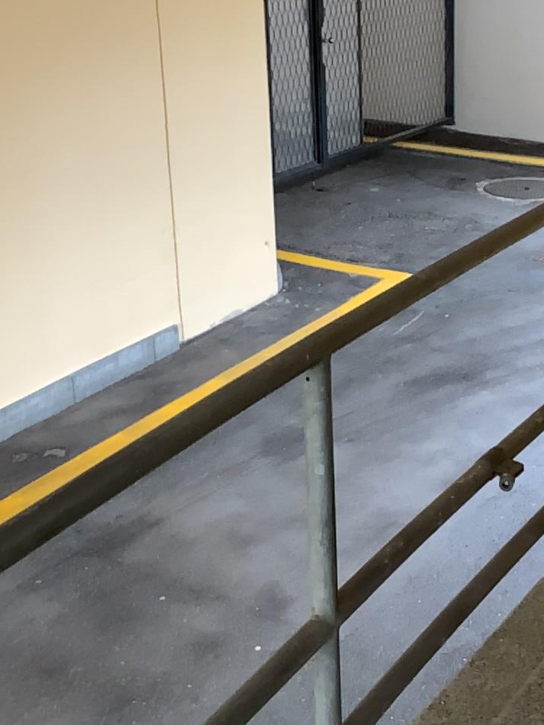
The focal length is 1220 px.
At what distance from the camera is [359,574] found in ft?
6.03

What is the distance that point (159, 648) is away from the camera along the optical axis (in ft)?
13.7

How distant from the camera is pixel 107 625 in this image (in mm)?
4295

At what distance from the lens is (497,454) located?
7.93ft

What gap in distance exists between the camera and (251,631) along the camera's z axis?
427 centimetres

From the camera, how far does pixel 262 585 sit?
455 cm
